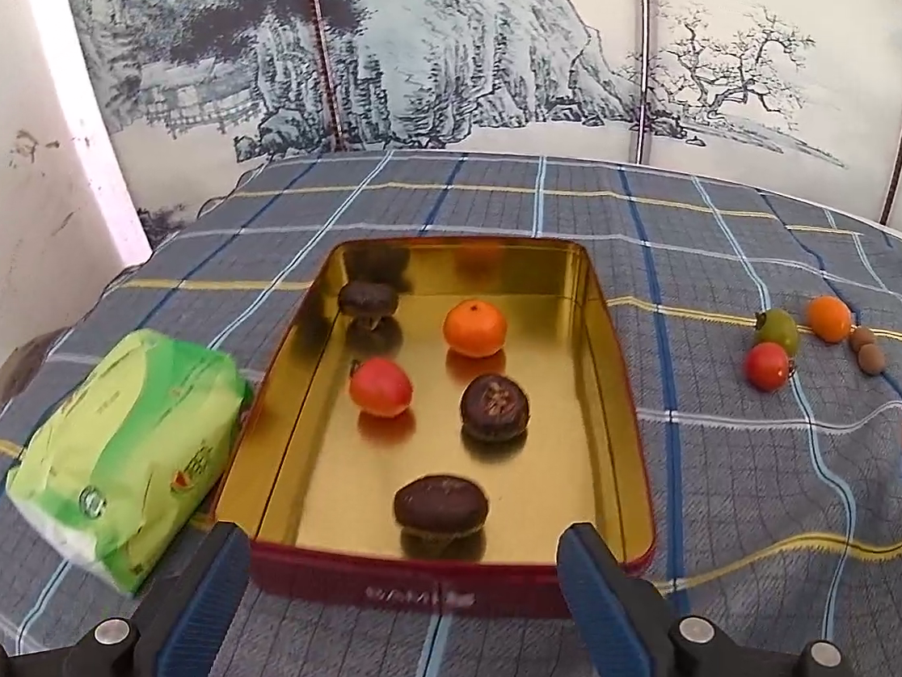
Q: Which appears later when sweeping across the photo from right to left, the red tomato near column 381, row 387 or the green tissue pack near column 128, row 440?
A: the green tissue pack
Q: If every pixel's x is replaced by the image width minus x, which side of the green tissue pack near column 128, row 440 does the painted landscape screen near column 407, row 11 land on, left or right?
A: left
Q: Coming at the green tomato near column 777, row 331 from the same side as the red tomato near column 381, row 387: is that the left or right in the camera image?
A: left
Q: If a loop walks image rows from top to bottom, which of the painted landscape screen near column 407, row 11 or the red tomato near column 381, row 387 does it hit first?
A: the painted landscape screen
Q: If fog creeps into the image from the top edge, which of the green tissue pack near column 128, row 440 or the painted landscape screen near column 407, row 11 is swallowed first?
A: the painted landscape screen
